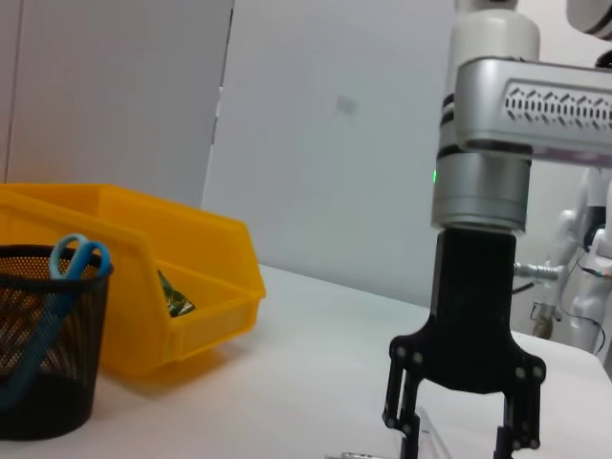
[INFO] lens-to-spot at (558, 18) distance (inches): 89.6
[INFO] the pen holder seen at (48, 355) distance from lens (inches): 14.1
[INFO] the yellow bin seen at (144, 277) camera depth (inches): 16.9
